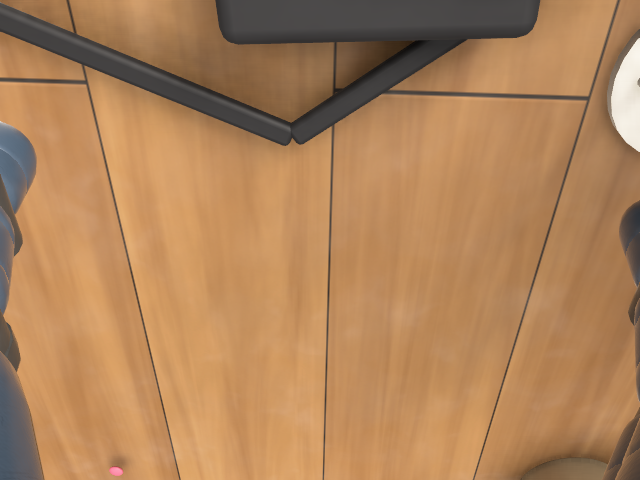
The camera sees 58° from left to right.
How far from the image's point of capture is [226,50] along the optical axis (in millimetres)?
290

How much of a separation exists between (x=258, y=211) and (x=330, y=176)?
0.050 meters

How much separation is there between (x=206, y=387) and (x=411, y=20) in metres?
0.321

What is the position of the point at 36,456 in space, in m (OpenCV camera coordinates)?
(-0.033, 0.025, 0.067)

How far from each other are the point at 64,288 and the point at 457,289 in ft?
0.863

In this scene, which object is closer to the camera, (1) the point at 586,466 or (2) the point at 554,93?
(2) the point at 554,93

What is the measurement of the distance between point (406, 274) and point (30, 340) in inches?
10.97

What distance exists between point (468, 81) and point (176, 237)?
7.68 inches

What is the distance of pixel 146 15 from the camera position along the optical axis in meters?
0.282

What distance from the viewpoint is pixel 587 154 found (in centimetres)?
31.3

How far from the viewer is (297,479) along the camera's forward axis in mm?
515

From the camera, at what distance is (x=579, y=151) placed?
0.312 meters

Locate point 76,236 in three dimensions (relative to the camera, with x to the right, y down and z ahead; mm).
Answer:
(-154, -2, 365)

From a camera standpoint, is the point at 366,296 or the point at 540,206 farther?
the point at 366,296

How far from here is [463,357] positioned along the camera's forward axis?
0.411 m

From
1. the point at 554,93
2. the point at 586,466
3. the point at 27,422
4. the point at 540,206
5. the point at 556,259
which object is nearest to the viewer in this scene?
the point at 27,422

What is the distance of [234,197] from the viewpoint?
13.45 inches

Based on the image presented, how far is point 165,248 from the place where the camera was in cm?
36.7

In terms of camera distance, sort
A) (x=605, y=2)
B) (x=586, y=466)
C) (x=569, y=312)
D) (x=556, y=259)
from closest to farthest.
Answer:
(x=605, y=2), (x=556, y=259), (x=569, y=312), (x=586, y=466)

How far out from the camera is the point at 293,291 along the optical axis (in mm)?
383

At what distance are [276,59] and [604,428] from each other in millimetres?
375

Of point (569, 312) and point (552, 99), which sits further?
point (569, 312)

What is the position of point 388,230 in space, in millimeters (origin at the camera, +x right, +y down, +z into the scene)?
(41, -6, 350)
